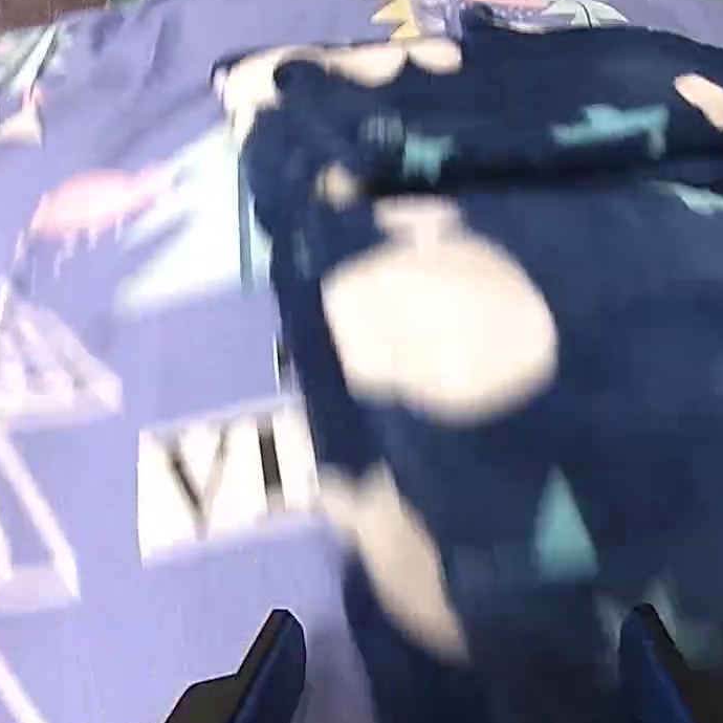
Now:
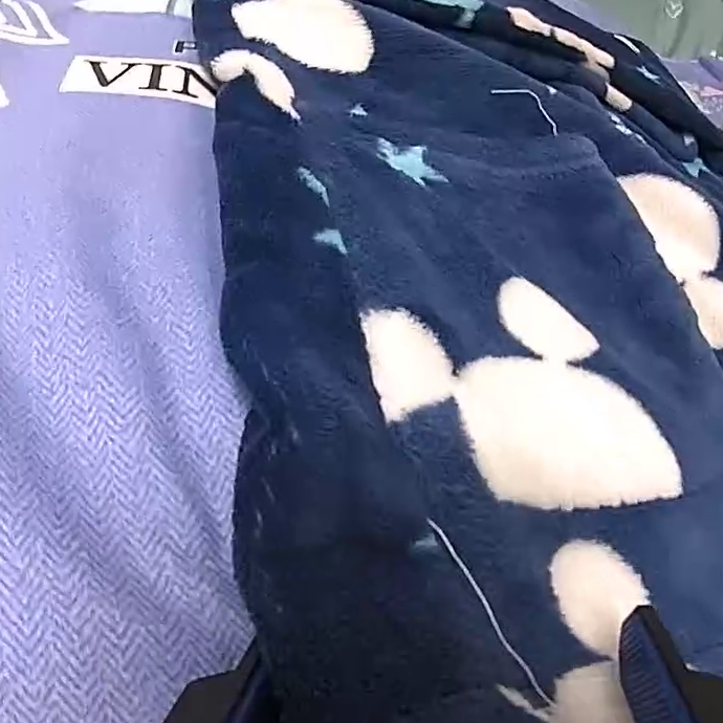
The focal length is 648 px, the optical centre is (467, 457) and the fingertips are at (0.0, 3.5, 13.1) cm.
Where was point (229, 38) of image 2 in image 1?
[334, 390]
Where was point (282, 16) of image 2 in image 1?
[404, 303]
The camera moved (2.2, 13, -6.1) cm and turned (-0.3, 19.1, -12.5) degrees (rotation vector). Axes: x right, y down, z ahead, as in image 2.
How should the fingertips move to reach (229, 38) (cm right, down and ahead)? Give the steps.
Same point in image 1: (334, 390)
Lens distortion: too large to triangulate
Estimated depth: about 20.1 cm
Right of the camera: about -9.3 cm
Down from the camera: about -16.4 cm
From the fingertips = (right, down, depth) - fingertips = (-9.3, -16.4, 20.1) - (0.0, 3.5, 13.1) = (-9.3, -19.9, 7.0) cm
Would closing now pinch that exact spot? no
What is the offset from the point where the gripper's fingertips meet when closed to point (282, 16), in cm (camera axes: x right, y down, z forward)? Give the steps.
Same point in image 1: (404, 303)
Lens distortion: too large to triangulate
Estimated depth: about 21.7 cm
Right of the camera: about -7.8 cm
Down from the camera: about -18.5 cm
From the fingertips = (right, down, depth) - fingertips = (-7.8, -18.5, 21.7) - (0.0, 3.5, 13.1) = (-7.8, -22.0, 8.6) cm
Would closing now pinch that exact spot? no
